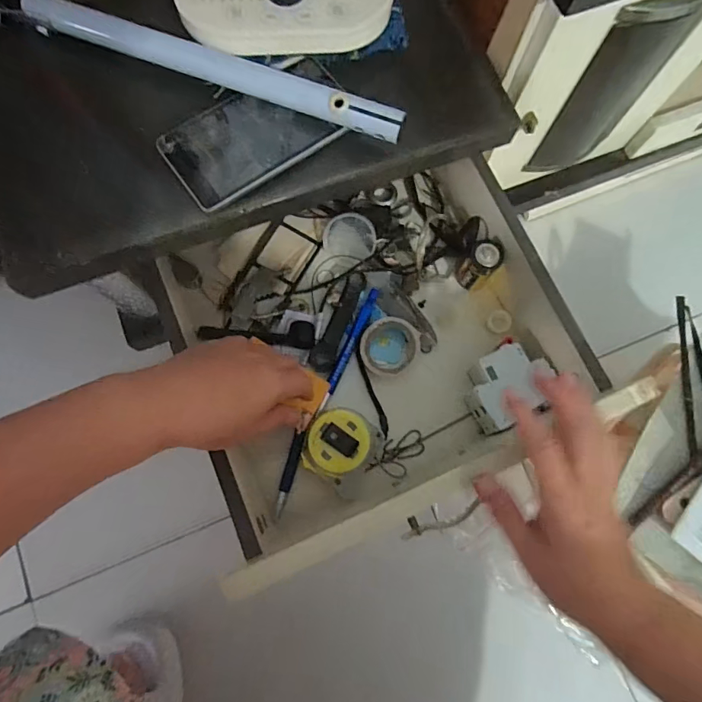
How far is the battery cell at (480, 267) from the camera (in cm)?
44.3
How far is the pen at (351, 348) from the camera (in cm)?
44.4
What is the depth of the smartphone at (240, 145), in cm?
33.5
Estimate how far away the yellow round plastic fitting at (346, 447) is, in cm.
41.2
